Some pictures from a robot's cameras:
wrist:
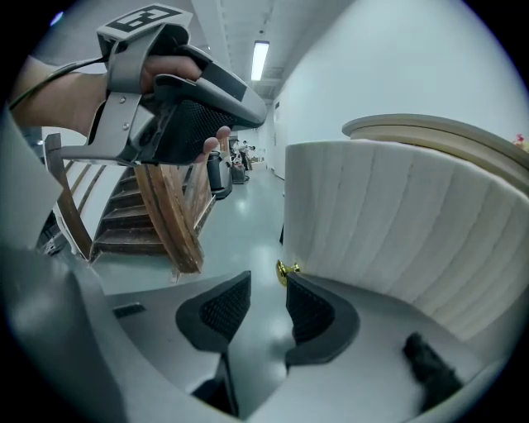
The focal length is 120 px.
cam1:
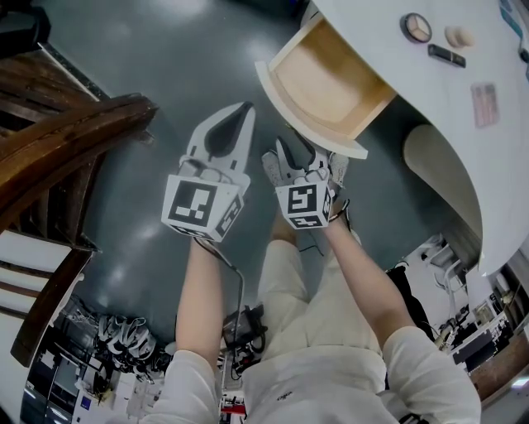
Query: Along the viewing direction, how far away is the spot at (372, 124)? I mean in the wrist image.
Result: Approx. 13.3cm
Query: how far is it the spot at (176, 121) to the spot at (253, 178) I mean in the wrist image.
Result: Approx. 315.7cm
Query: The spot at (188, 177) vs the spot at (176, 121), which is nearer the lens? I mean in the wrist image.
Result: The spot at (176, 121)
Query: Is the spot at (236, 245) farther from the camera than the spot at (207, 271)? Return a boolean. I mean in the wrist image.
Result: True
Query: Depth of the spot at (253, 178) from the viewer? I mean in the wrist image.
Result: Approx. 314.0cm
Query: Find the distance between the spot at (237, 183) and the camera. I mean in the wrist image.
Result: Approx. 261.8cm
